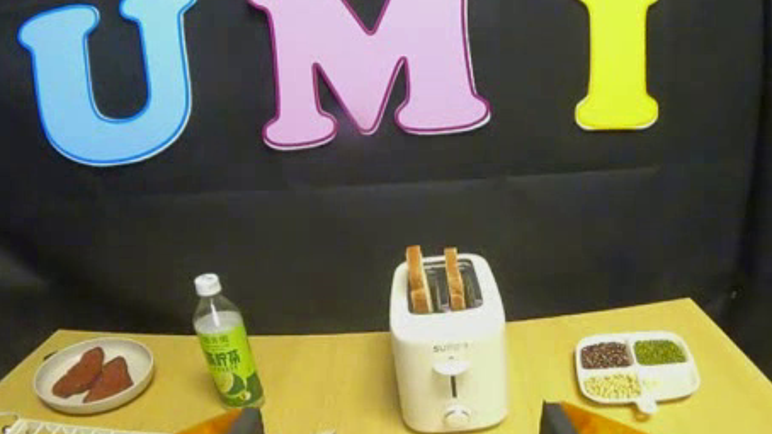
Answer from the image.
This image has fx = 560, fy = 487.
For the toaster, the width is 11.7 cm.
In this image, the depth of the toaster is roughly 54.3 cm.
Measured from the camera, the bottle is 61.0 cm away.
